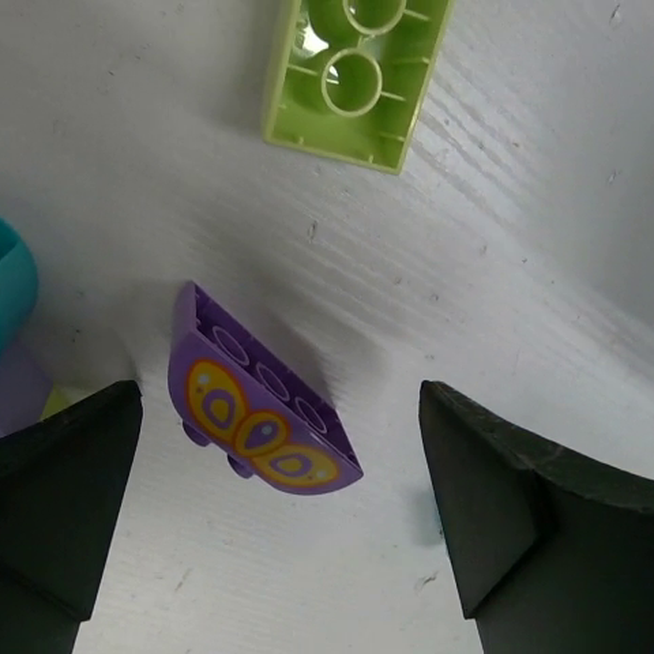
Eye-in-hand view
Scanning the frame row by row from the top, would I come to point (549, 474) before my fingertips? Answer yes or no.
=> No
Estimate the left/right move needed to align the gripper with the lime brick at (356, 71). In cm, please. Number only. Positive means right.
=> 1.9
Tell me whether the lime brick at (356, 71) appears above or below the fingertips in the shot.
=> Above
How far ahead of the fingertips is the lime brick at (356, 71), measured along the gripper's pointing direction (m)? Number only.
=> 0.032
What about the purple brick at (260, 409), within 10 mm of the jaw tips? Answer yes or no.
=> No
